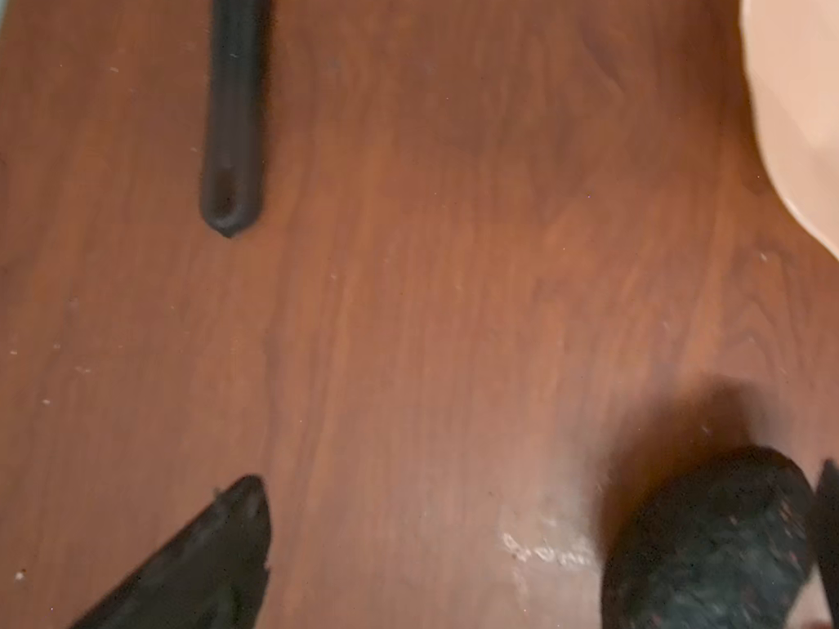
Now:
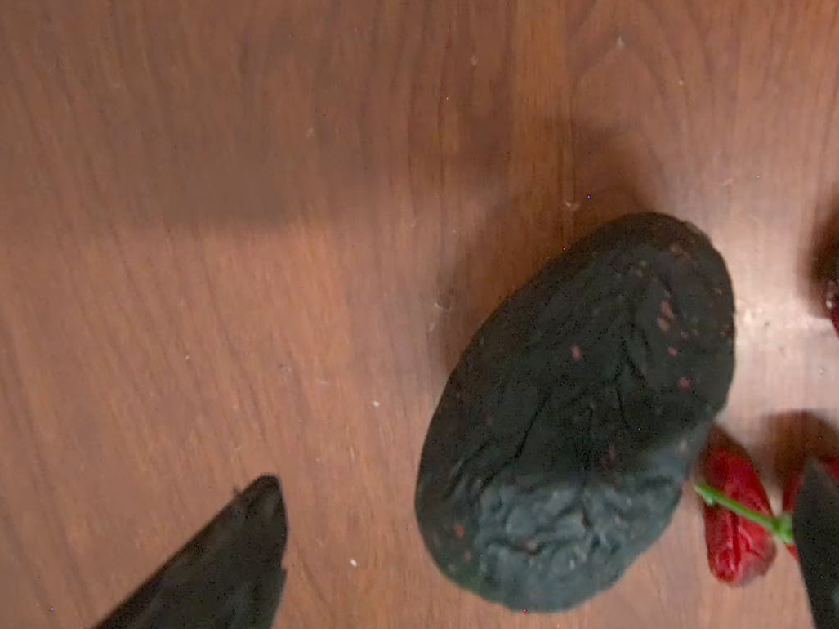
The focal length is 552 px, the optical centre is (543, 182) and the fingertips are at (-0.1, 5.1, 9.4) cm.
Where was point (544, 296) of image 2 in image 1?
[706, 483]
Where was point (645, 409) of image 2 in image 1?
[770, 567]
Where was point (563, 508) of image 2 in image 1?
[718, 618]
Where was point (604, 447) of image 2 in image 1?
[745, 584]
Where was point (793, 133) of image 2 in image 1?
out of view
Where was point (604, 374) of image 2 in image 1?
[748, 538]
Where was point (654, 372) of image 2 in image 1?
[777, 545]
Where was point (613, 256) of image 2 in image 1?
[753, 467]
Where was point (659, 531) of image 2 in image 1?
out of view
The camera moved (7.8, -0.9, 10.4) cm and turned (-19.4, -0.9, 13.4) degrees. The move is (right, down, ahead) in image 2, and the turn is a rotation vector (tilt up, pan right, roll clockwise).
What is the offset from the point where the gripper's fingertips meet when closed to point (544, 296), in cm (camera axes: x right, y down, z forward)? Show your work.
In image 1: (706, 483)
Lens distortion: small
With the camera's turn undone = (706, 483) rotated by (19.4, 0.9, -13.4) degrees = (737, 233)
Shift in x = 737 - 544 = 193 px
Pixels from centre = 737 - 543 = 194 px
Depth = (focal length * move right - pixels from centre * move ahead) / shift = (552 * 7.8 - 194 * 10.4) / 193 = (4305.6 - 2017.6) / 193 = 2288 / 193 = 11.9 cm
Right of the camera ≈ 0.0 cm
Down from the camera ≈ 2.3 cm
From the fingertips = (right, down, depth) - fingertips = (0.0, 2.3, 11.9) - (-0.1, 5.1, 9.4) = (0.1, -2.8, 2.5) cm
Between the fingers? no
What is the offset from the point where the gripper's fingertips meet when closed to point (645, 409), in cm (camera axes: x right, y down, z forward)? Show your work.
In image 1: (770, 567)
Lens distortion: small
With the camera's turn undone = (770, 567) rotated by (19.4, 0.9, -13.4) degrees = (801, 286)
Shift in x = 801 - 645 = 156 px
Pixels from centre = 801 - 543 = 258 px
Depth = (focal length * move right - pixels from centre * move ahead) / shift = (552 * 7.8 - 258 * 10.4) / 156 = (4305.6 - 2683.2) / 156 = 1622.4 / 156 = 10.4 cm
Right of the camera ≈ 1.9 cm
Down from the camera ≈ 4.0 cm
From the fingertips = (right, down, depth) - fingertips = (1.9, 4.0, 10.4) - (-0.1, 5.1, 9.4) = (2.0, -1.1, 1.0) cm
Between the fingers? maybe
